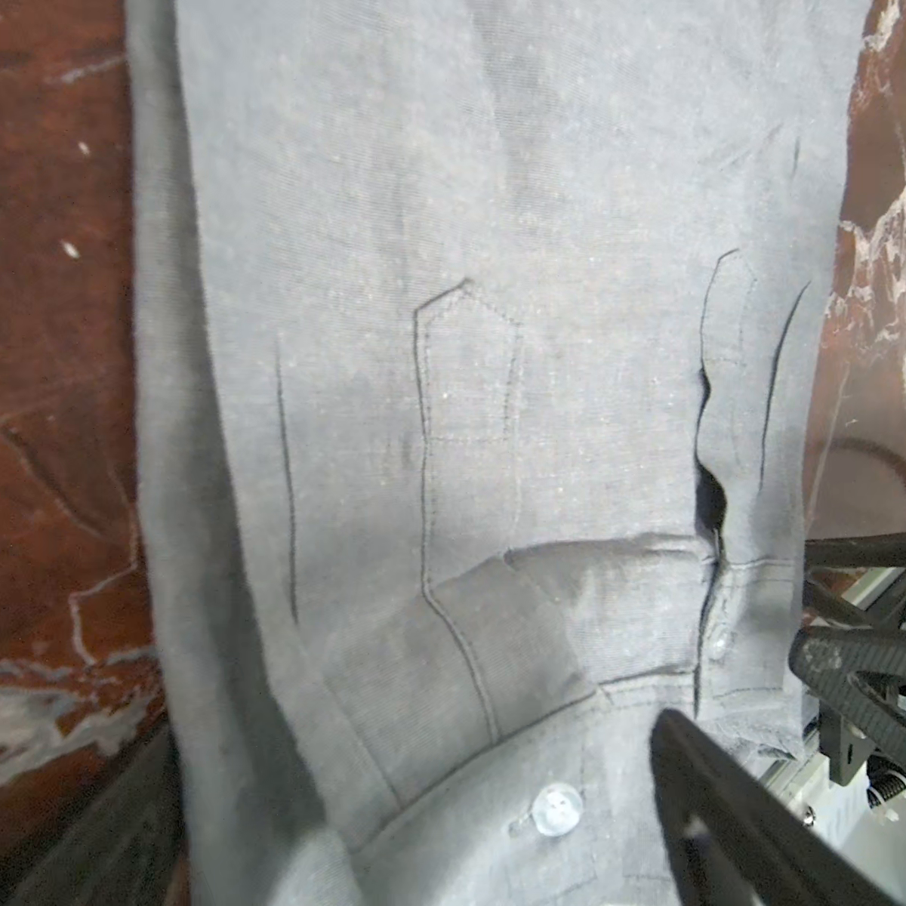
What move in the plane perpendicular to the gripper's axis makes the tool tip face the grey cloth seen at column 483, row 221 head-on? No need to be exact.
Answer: right 0.02 m, up 0.08 m
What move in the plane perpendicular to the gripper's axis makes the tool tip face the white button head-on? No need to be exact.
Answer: right 0.03 m, down 0.03 m
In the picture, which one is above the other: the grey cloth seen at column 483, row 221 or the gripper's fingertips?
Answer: the grey cloth seen at column 483, row 221
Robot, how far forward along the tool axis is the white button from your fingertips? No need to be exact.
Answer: 0.01 m
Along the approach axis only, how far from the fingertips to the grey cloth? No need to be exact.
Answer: 0.06 m
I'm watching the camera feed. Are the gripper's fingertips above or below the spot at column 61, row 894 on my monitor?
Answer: above
